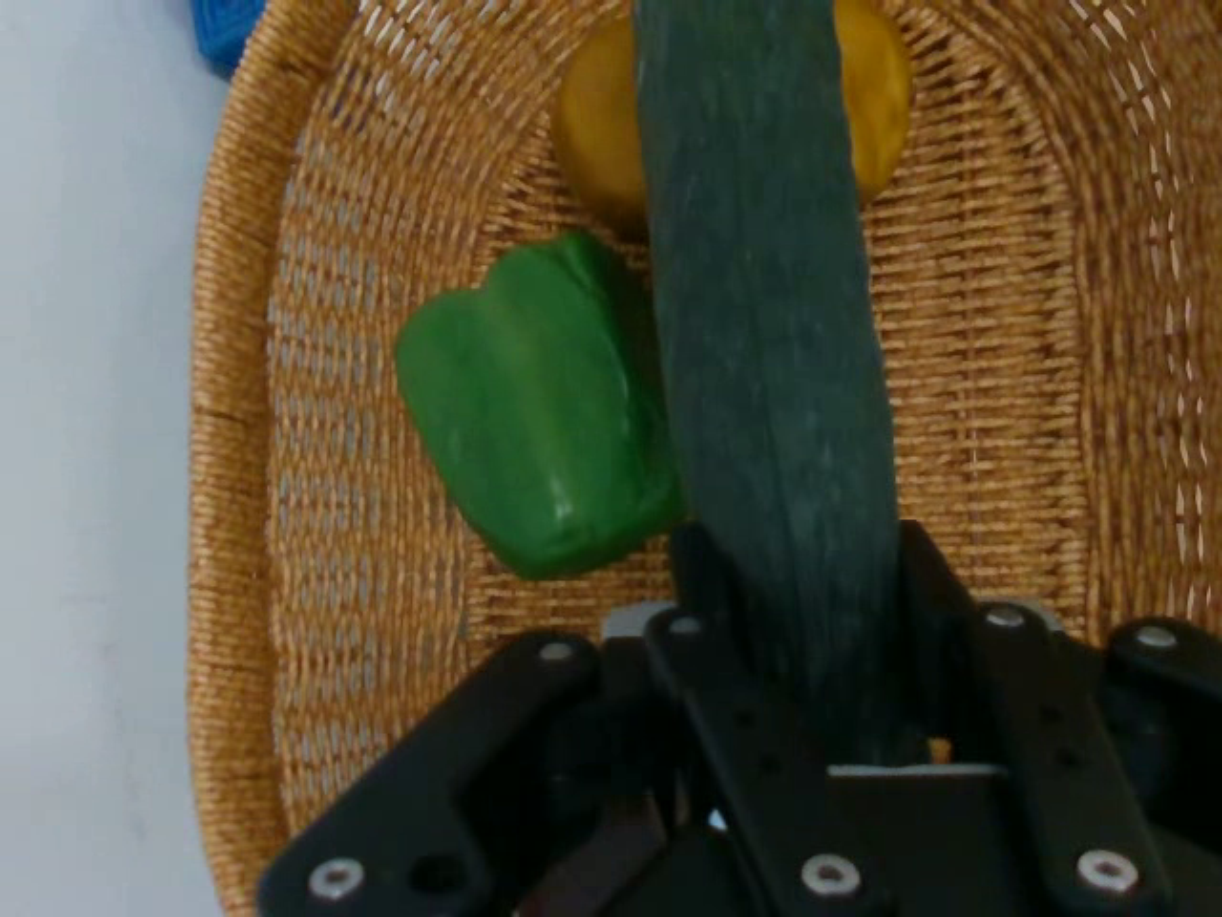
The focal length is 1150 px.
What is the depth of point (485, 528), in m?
0.28
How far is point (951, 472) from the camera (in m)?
0.29
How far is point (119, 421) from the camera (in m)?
0.41
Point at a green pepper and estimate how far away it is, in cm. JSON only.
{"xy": [537, 405], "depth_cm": 27.5}
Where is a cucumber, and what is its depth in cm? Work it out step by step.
Position in the image: (762, 346)
Opposite edges: (664, 382), (880, 355)
Apparent span = √((880 - 664)² + (382 - 355)²) = 218 px
True span ≈ 3.4 cm
Depth = focal length · true span / apparent span = 1150 · 3.4 / 218 = 17.9 cm
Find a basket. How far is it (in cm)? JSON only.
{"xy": [230, 480], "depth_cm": 31.4}
